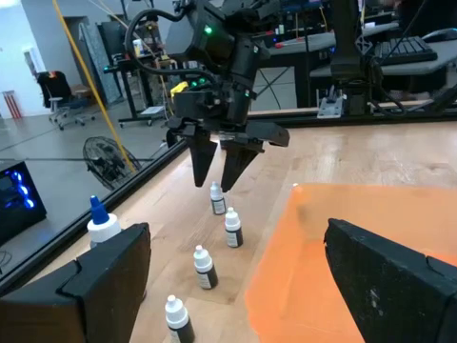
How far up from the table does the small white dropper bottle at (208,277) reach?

0.043 meters

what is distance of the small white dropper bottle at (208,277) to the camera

0.305 meters

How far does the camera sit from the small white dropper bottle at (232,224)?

0.355 meters

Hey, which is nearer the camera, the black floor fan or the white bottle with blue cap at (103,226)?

the white bottle with blue cap

